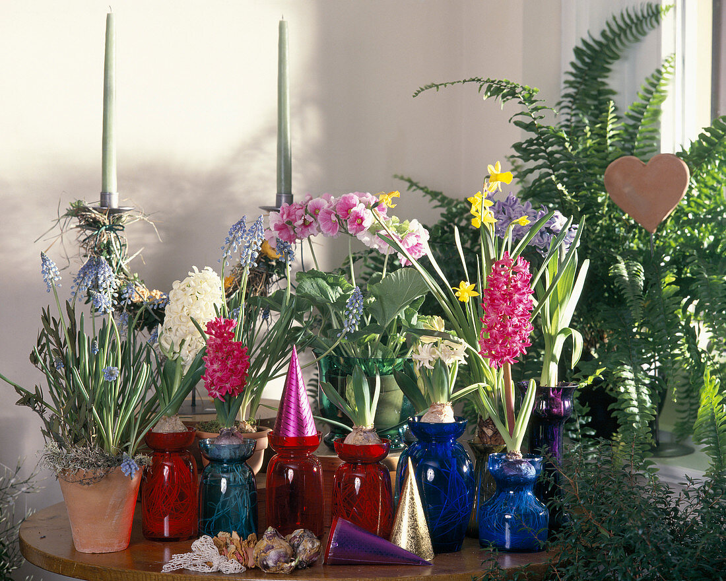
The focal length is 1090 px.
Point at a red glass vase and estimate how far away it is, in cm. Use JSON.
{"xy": [169, 488], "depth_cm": 141.7}
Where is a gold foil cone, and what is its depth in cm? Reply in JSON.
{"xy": [412, 520], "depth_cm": 135.8}
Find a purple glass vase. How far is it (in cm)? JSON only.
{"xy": [550, 442], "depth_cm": 144.7}
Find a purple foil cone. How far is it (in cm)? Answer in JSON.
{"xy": [363, 548], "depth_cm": 134.0}
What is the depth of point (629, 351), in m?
1.630
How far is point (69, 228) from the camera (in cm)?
172.3
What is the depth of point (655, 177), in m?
1.612
